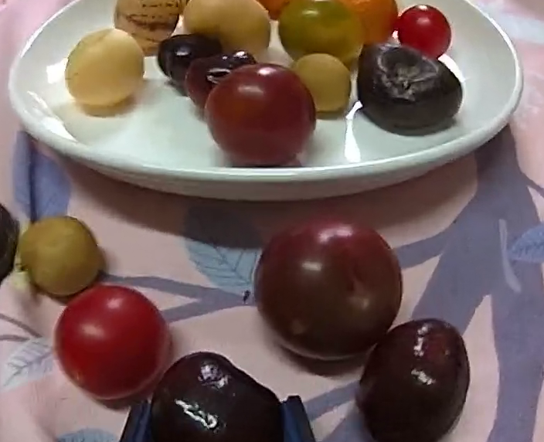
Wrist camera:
Query: What's the z-distance of the point at <398, 328> from the camera?
Result: Around 11.5 cm.
Query: Who's farther from the camera here, the point at <428, 341> or the point at <171, 277>?
Result: The point at <171, 277>.
Query: Relative to the camera, is the point at <360, 181> farther off than the point at <401, 190>? (Y/N)
Result: N.
Query: Need to know the nearer one: the point at <61, 348> or the point at <476, 222>.
Result: The point at <61, 348>.
